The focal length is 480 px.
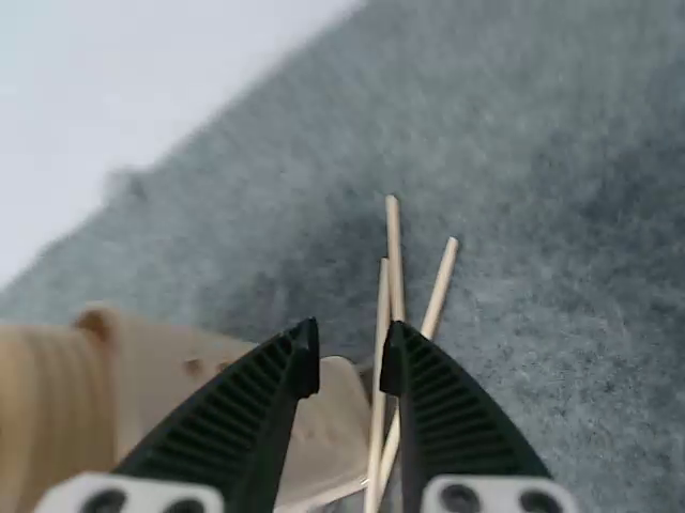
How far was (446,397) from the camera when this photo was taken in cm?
10.0

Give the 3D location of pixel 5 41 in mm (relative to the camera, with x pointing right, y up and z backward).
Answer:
(-241, 150, -332)

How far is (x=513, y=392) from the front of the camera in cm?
23.9

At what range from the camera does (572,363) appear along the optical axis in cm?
23.0

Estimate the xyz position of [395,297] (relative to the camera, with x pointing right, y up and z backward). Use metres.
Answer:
(0.026, -0.024, -0.287)

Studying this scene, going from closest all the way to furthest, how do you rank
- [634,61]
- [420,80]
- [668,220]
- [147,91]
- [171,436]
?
[171,436] < [668,220] < [634,61] < [420,80] < [147,91]

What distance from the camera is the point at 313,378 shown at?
4.95 inches

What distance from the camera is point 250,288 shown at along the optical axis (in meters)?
0.350

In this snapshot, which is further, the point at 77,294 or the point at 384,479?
the point at 77,294

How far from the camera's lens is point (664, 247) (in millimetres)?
226

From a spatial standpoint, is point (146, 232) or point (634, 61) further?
point (146, 232)

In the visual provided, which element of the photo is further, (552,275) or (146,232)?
(146,232)

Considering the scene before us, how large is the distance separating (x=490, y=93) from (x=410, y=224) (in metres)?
0.095

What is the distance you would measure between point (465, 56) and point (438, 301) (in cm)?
16.7

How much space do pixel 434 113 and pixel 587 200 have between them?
0.114 m

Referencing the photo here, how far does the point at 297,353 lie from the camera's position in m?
0.117

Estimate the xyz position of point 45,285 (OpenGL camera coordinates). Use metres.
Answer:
(-0.318, -0.030, -0.502)

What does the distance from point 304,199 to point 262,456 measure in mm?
272

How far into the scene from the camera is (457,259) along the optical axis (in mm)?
277

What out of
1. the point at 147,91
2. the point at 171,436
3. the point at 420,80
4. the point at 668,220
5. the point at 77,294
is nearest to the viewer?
the point at 171,436

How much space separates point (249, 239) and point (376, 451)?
0.184 metres

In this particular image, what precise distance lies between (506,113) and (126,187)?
0.361 m

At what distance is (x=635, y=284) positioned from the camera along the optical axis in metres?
0.227
